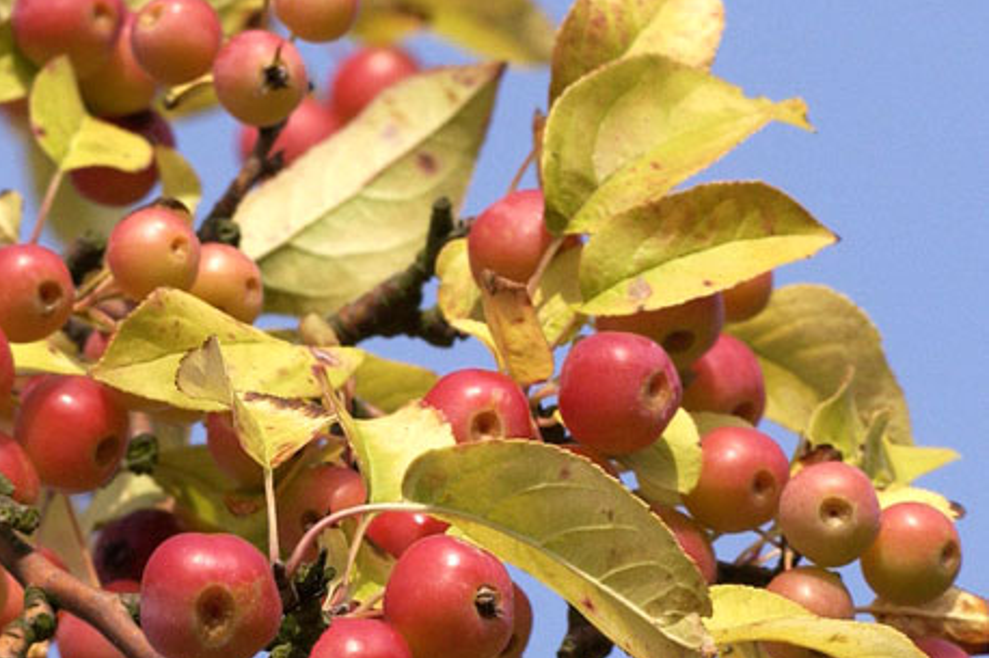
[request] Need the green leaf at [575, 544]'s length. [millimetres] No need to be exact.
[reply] 61
